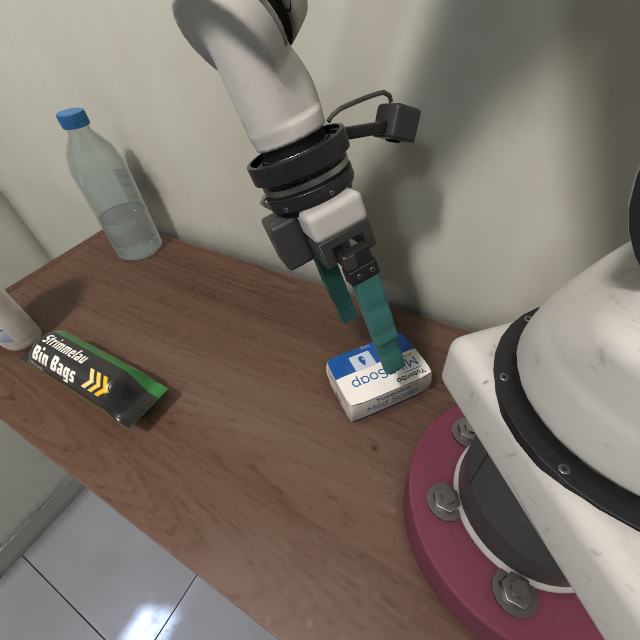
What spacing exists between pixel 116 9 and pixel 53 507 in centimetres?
153.7

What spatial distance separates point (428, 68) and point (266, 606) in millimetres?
427

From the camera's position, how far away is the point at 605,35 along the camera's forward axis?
0.228 m

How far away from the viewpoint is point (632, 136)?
25.3 centimetres

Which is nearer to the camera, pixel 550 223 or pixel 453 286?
pixel 550 223

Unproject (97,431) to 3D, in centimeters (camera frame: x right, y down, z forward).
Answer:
(-23.0, 11.5, 37.3)

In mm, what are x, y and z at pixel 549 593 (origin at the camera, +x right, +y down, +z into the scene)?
(141, 167, 221)

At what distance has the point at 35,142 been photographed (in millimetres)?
659

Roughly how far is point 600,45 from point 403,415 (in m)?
0.315

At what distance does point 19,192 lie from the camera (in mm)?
844

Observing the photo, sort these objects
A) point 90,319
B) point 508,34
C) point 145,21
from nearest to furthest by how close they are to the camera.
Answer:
point 508,34
point 145,21
point 90,319

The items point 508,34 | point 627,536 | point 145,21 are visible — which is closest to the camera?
point 627,536

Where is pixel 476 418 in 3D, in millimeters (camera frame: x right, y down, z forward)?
(78, 49, 180)

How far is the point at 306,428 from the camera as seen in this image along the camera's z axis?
358mm

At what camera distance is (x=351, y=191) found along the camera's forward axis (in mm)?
231

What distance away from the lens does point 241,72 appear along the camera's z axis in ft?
0.639

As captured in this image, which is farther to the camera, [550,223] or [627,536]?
[550,223]

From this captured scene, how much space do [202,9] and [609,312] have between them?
22.0 cm

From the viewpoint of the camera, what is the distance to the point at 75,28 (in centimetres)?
43.6

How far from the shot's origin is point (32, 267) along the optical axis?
1.006 m

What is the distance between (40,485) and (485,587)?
151.4cm

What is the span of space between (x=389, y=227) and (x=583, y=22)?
0.699 ft

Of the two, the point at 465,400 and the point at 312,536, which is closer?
the point at 465,400
